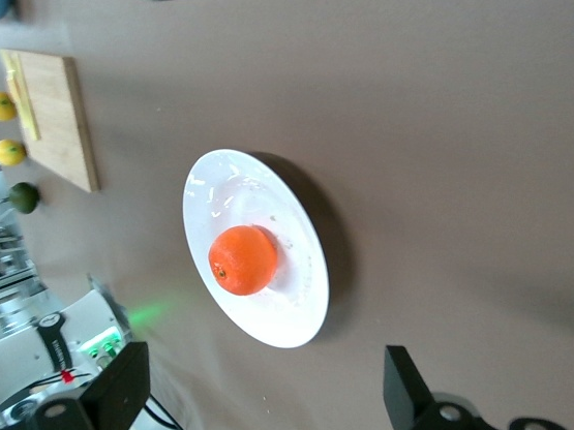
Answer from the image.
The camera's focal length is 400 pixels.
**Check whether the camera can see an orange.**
Yes.

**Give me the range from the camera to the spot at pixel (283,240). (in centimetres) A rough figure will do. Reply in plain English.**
Around 42 cm.

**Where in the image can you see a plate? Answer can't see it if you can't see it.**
(299,305)

